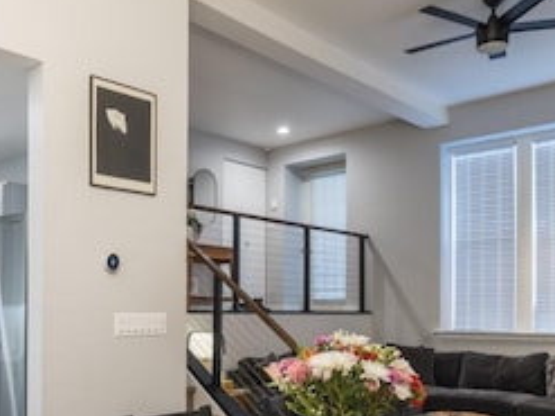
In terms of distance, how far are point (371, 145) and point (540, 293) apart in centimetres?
239

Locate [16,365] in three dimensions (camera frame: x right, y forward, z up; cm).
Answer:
(-130, 286, -78)

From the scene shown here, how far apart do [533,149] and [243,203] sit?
309 cm

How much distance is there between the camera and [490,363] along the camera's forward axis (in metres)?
6.30

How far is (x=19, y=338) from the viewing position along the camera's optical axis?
9.37 feet

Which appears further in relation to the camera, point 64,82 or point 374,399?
point 64,82

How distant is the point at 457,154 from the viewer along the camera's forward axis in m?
7.27

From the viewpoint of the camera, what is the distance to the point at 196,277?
6.24 m

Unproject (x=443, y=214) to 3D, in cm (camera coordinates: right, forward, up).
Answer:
(170, 714, -13)

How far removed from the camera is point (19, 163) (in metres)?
4.85

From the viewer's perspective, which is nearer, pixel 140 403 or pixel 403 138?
pixel 140 403

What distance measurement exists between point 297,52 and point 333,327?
2.86 meters

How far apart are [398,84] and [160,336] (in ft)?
13.4

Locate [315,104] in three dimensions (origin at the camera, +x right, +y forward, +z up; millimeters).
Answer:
(321, 6656, 989)

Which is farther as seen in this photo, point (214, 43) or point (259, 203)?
point (259, 203)

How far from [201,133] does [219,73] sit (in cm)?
172

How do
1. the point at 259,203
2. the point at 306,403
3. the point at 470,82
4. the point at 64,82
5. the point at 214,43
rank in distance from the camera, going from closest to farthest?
the point at 306,403 < the point at 64,82 < the point at 214,43 < the point at 470,82 < the point at 259,203

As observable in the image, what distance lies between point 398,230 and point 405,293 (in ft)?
2.31

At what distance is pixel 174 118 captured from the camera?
10.5 feet

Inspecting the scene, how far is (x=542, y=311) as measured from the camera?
6.58 m

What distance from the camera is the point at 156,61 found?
3143 millimetres

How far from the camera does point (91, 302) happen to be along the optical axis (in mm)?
2654

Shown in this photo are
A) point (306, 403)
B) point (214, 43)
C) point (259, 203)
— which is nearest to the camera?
point (306, 403)
